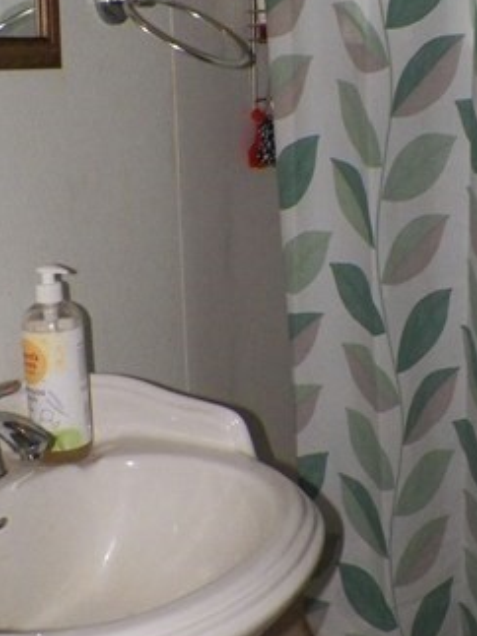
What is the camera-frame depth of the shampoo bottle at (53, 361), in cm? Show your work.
Edges: (51, 265), (60, 458)
Real span parallel to the image plane ≈ 22.1 cm
Apparent span = √((60 - 51)² + (458 - 265)²) = 193 px
Focal length ≈ 1090 px
Distance from the camera = focal length · real span / apparent span = 1090 · 22.1 / 193 = 124.8 cm
